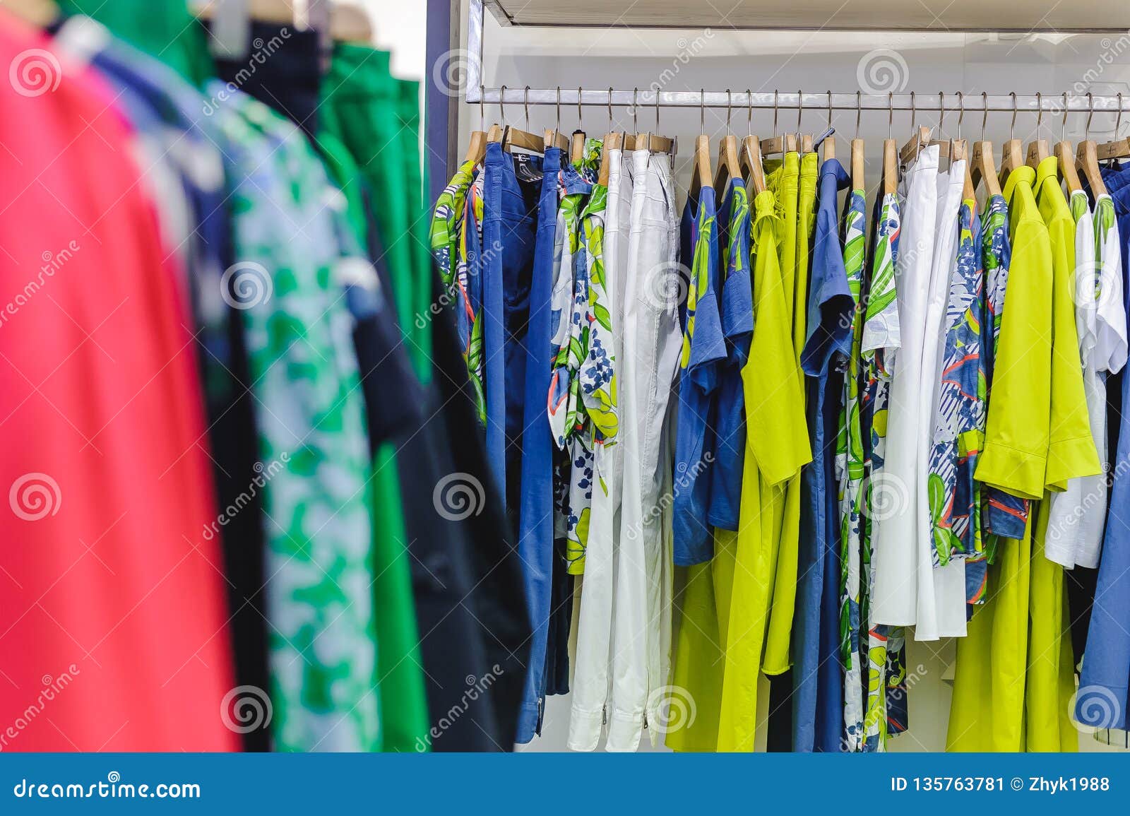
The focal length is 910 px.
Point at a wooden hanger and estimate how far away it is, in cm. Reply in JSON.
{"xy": [700, 152], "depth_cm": 150.4}
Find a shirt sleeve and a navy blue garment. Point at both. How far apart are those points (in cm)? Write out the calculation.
Shirt sleeve: pixel (1022, 369), depth ≈ 135.9 cm
Navy blue garment: pixel (819, 485), depth ≈ 143.0 cm
Offset in the image plane ≈ 33.4 cm
Depth offset = 143.0 − 135.9 = 7.1 cm
Straight-line distance = √(offset in the image plane² + depth offset²) = √(33.4² + 7.1²) = 34.1 cm
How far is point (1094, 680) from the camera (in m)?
1.37
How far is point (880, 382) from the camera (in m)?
1.42
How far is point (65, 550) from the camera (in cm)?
48.3
